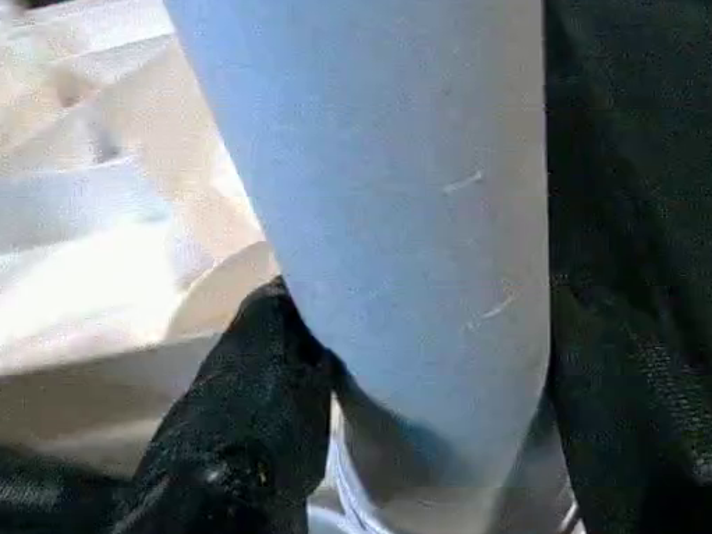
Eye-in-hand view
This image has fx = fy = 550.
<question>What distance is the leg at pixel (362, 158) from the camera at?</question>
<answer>6.1 cm.</answer>
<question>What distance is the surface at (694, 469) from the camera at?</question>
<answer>5.9 cm.</answer>
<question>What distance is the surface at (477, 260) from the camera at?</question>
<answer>7.0 cm.</answer>
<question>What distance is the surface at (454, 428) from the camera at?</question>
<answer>8.7 cm.</answer>
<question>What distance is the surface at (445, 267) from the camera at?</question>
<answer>6.9 cm.</answer>
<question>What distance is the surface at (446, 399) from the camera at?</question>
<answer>8.3 cm.</answer>
